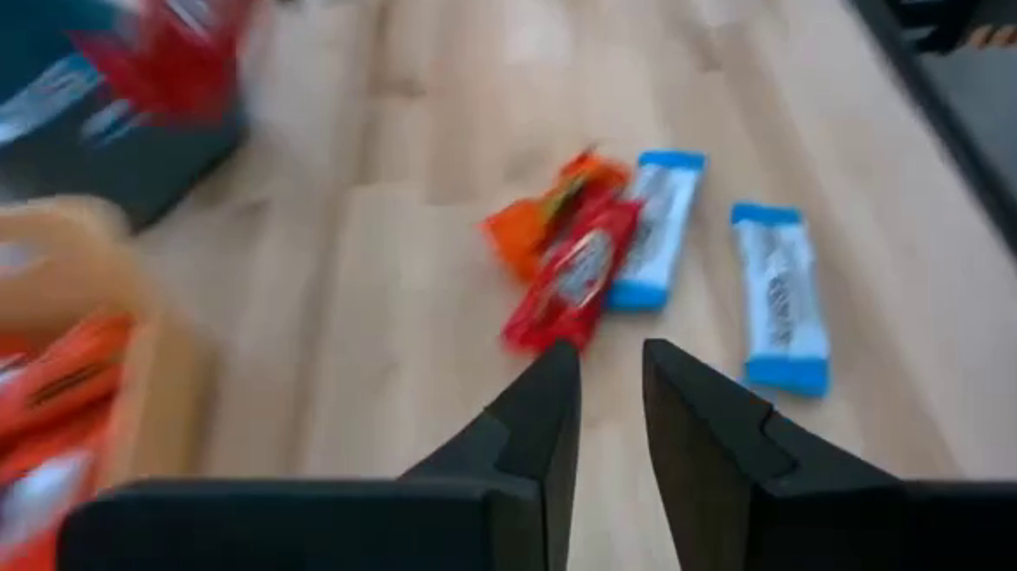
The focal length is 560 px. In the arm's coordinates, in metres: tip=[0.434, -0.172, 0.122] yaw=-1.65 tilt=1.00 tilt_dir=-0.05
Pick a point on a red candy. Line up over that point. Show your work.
Red candy: pixel (573, 280)
Spot straight below the gripper: (603, 518)
Error right in the picture ≈ -0.009 m
Error up in the picture ≈ 0.092 m
Picture right, in the arm's axes = (cos(yaw), sin(yaw)) = (cos(-1.65), sin(-1.65)) = (-0.079, -0.997)
Picture up, in the arm's axes = (-sin(yaw), cos(yaw)) = (0.997, -0.079)
Move = error right × picture right + error up × picture up = -0.009 × (-0.079, -0.997) + 0.092 × (0.997, -0.079) = (0.092, 0.002) m
New position = tip + move = (0.434, -0.172) + (0.092, 0.002) = (0.526, -0.170) m
Length of the move = √(0.092² + 0.002²) = 0.092 m
Lined up before moving (within 0.02 m)? 0.092 ≥ 0.02, so no
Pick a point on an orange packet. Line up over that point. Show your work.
Orange packet: pixel (535, 223)
Spot straight below the gripper: (603, 518)
Error right in the picture ≈ -0.027 m
Error up in the picture ≈ 0.121 m
Picture right, in the arm's axes = (cos(yaw), sin(yaw)) = (cos(-1.65), sin(-1.65)) = (-0.079, -0.997)
Picture up, in the arm's axes = (-sin(yaw), cos(yaw)) = (0.997, -0.079)
Move = error right × picture right + error up × picture up = -0.027 × (-0.079, -0.997) + 0.121 × (0.997, -0.079) = (0.123, 0.017) m
New position = tip + move = (0.434, -0.172) + (0.123, 0.017) = (0.557, -0.155) m
Length of the move = √(0.123² + 0.017²) = 0.124 m
Lined up before moving (within 0.02 m)? 0.124 ≥ 0.02, so no
